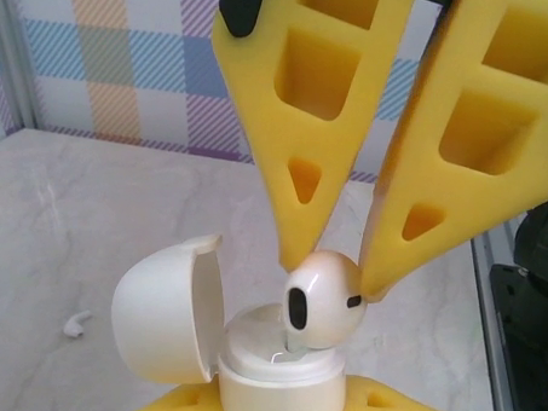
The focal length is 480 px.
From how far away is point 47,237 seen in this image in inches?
21.28

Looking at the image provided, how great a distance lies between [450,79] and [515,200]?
0.019 m

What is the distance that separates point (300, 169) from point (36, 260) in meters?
0.508

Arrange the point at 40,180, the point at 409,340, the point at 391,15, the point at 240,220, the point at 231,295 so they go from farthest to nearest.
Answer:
the point at 40,180 → the point at 240,220 → the point at 231,295 → the point at 409,340 → the point at 391,15

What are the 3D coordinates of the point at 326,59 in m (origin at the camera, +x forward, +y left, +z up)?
(0.069, -0.007, 0.021)

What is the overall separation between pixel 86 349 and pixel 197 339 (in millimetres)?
381

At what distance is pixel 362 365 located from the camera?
1.312 ft

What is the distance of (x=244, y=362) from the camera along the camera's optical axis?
0.069 metres

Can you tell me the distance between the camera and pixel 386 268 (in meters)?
0.069

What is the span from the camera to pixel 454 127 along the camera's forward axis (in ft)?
0.234

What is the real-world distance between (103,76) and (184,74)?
0.470 feet

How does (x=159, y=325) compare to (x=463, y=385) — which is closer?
(x=159, y=325)

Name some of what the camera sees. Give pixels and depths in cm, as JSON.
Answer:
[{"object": "white earbud", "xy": [318, 307], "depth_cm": 6.9}]

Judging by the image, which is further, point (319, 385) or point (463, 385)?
point (463, 385)

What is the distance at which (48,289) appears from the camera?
1.529ft

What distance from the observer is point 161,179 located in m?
0.669

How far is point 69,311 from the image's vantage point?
0.442 m

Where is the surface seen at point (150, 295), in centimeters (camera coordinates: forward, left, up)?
(7.0, 1.8, -1.3)
